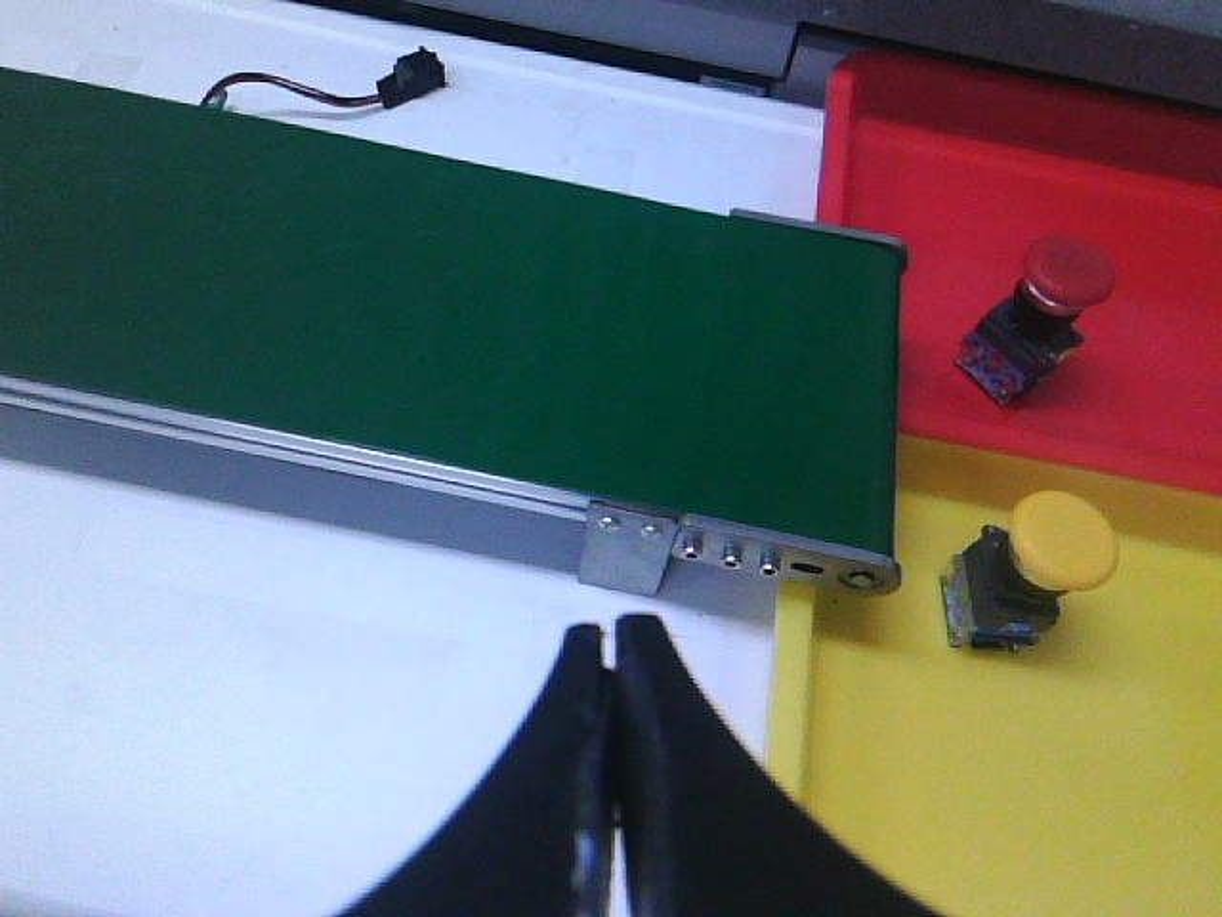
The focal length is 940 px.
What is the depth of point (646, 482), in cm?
33.8
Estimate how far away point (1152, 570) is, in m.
0.41
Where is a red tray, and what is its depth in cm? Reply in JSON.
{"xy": [965, 161], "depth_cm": 54.2}
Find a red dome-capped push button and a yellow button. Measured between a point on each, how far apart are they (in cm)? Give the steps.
Red dome-capped push button: at (1066, 272), depth ≈ 39.5 cm
Yellow button: at (1062, 539), depth ≈ 33.3 cm
Gap in the image plane ≈ 10.9 cm
Depth gap = 39.5 - 33.3 = 6.2 cm
Straight-line distance = √(gap in the image plane² + depth gap²) = √(10.9² + 6.2²) = 12.5 cm
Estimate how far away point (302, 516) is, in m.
0.40
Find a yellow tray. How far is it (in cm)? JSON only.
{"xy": [1041, 782], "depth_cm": 36.2}
